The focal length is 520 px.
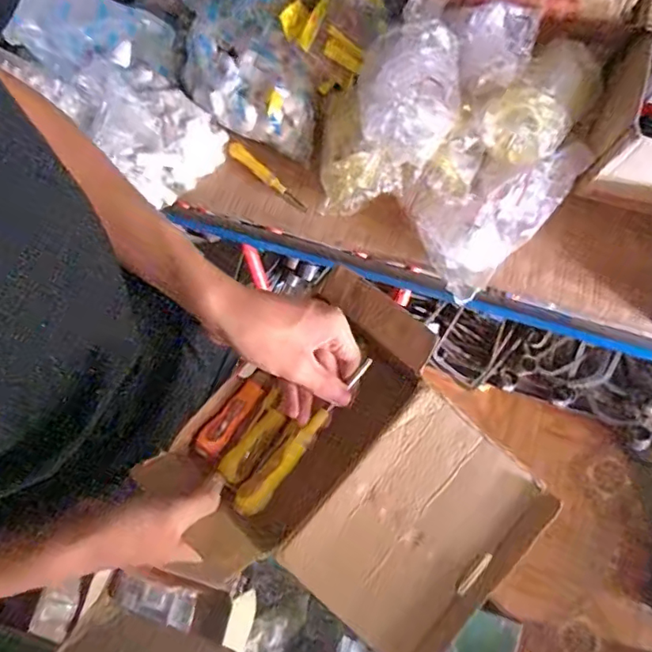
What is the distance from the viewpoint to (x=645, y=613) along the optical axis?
4.556 ft

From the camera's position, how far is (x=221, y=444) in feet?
1.483

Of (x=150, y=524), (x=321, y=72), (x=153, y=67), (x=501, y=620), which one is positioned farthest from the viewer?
(x=501, y=620)

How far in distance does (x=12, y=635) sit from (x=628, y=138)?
97.4 centimetres

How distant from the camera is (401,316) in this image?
42.3 cm

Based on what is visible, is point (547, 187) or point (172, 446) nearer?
point (172, 446)

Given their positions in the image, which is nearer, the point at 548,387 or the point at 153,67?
the point at 153,67

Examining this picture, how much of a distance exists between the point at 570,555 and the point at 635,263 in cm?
94.3

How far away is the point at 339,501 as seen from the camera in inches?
15.66

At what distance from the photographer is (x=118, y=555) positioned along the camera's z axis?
0.360m

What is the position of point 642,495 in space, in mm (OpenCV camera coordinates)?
(792, 424, 1317)

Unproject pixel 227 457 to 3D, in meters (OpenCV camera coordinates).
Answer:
(-0.084, 0.112, 0.448)

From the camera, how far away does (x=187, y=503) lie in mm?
378

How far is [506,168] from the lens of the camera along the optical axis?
0.686m

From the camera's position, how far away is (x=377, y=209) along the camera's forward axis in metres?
0.755

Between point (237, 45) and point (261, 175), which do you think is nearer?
point (237, 45)

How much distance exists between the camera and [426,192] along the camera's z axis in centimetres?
69.4

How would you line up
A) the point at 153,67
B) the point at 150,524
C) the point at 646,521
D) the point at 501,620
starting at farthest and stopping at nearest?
the point at 646,521, the point at 501,620, the point at 153,67, the point at 150,524

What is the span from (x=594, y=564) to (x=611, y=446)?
1.004 feet

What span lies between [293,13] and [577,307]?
0.539m

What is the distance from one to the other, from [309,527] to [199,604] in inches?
28.55

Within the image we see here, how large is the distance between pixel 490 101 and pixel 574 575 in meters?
1.308

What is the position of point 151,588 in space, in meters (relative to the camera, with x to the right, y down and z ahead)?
(-0.337, 0.506, 1.009)
